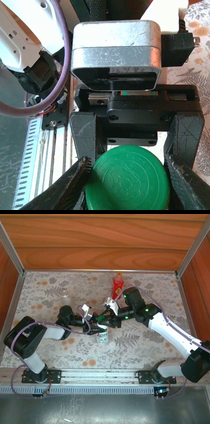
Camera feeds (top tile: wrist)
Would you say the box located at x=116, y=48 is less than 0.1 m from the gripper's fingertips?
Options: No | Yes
Yes

